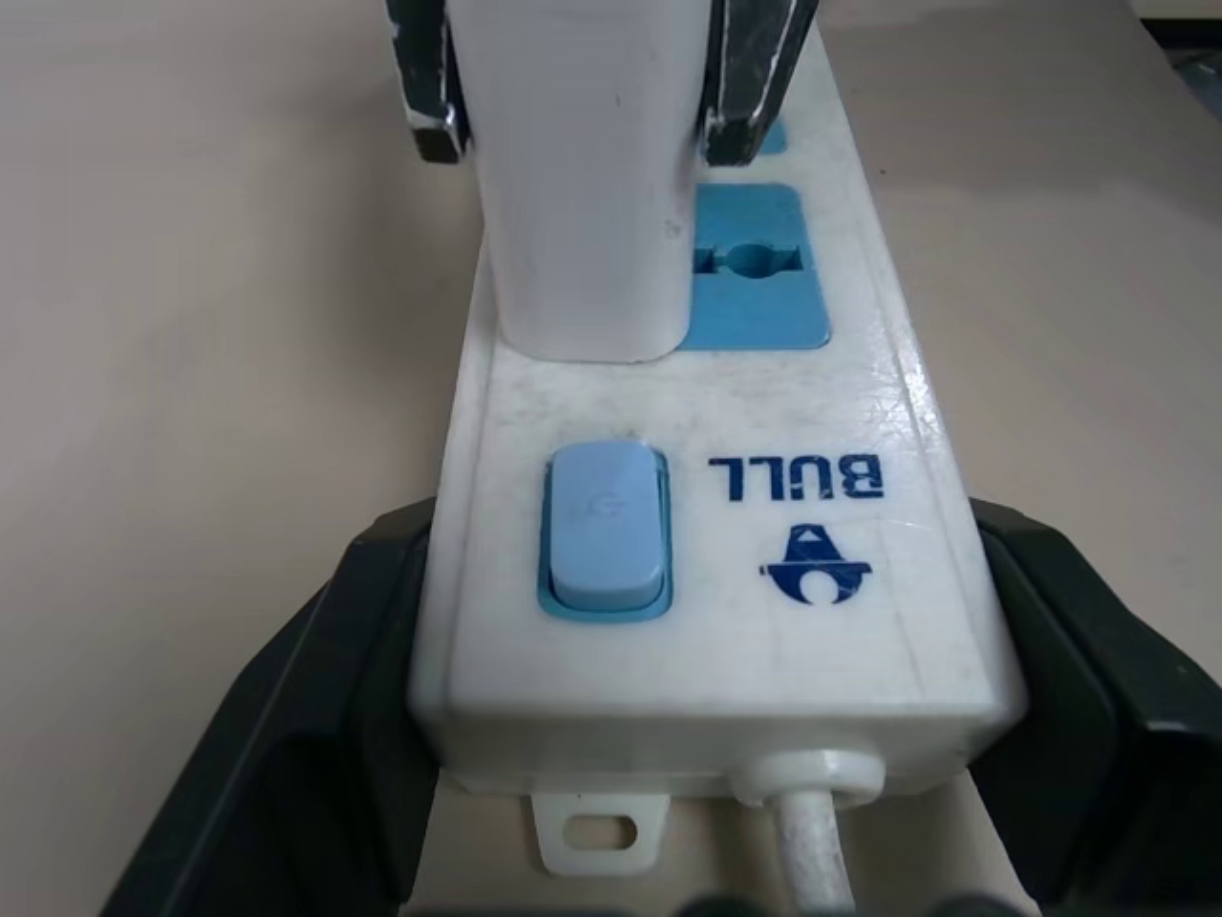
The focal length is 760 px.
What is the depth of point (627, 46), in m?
0.059
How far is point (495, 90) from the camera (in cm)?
6.2
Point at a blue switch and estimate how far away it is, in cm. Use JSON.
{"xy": [606, 526], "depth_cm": 7.3}
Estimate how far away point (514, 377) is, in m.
0.087
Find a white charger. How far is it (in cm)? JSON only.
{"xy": [573, 190], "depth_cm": 7.2}
